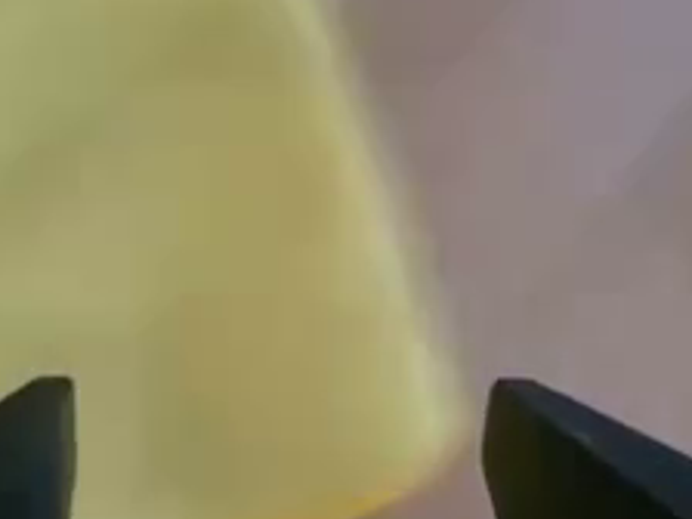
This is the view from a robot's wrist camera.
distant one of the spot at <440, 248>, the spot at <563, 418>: the spot at <440, 248>
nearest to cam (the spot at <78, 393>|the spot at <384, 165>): the spot at <78, 393>
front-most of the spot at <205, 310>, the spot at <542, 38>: the spot at <205, 310>
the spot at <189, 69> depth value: 164 millimeters
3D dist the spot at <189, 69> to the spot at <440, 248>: 58 millimeters
